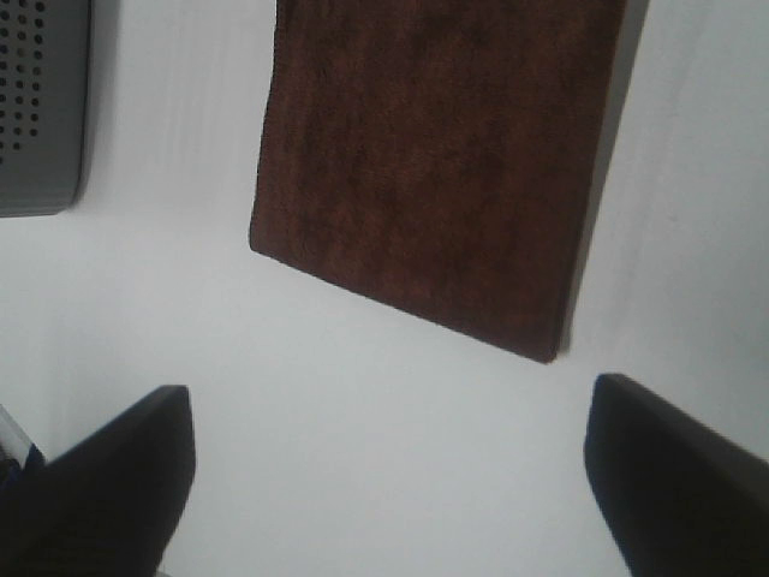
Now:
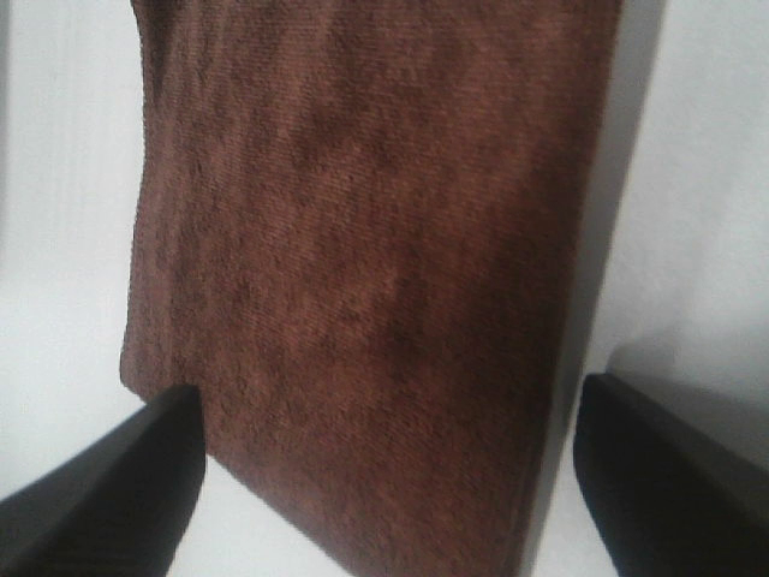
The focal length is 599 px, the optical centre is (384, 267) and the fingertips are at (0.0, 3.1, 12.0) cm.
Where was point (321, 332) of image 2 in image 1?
[427, 169]
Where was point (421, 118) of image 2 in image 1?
[508, 9]
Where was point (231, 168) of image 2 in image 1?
[354, 67]
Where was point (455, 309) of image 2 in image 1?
[530, 130]
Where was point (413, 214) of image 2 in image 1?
[501, 74]
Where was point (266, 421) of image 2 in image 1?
[381, 242]
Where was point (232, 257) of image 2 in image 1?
[352, 132]
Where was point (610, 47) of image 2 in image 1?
out of view
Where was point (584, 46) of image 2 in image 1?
out of view
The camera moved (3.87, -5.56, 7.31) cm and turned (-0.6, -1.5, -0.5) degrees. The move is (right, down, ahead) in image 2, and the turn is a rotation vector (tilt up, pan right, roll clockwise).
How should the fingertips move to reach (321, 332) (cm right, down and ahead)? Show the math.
In image 1: (427, 169)
Lens distortion: small
Without the rotation = (427, 169) rotated by (0.6, 1.5, 0.5) degrees = (444, 163)
Shift in y = 163 - 332 = -169 px
Pixels from centre = 163 - 267 = -104 px
Depth = (focal length * move down - pixels from centre * move ahead) / shift = (599 * (-5.56) - (-104) * 7.31) / (-169) = (-3330.44 - (-760.24)) / (-169) = -2570.2 / (-169) = 15.2 cm
Right of the camera = (x - centre x) * depth / focal length = (321 - 384) * 15.2 / 599 = -1.6 cm
Down from the camera = (y - centre y) * depth / focal length = (332 - 267) * 15.2 / 599 = 1.6 cm
From the fingertips = (right, down, depth) - fingertips = (-1.6, 1.6, 15.2) - (0.0, 3.1, 12.0) = (-1.6, -1.5, 3.2) cm
Would closing now pinch that exact spot? no
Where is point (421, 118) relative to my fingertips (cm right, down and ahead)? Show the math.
In image 1: (508, 9)
Lens distortion: small
Without the rotation = (508, 9) rotated by (0.6, 1.5, 0.5) degrees = (527, 1)
Shift in y = 1 - 118 = -117 px
Pixels from centre = 1 - 267 = -266 px
Depth = (focal length * move down - pixels from centre * move ahead) / shift = (599 * (-5.56) - (-266) * 7.31) / (-117) = (-3330.44 - (-1944.46)) / (-117) = -1385.98 / (-117) = 11.8 cm
Right of the camera = (x - centre x) * depth / focal length = (421 - 384) * 11.8 / 599 = 0.7 cm
Down from the camera = (y - centre y) * depth / focal length = (118 - 267) * 11.8 / 599 = -2.9 cm
From the fingertips = (right, down, depth) - fingertips = (0.7, -2.9, 11.8) - (0.0, 3.1, 12.0) = (0.7, -6.0, -0.2) cm
Would closing now pinch that exact spot? no
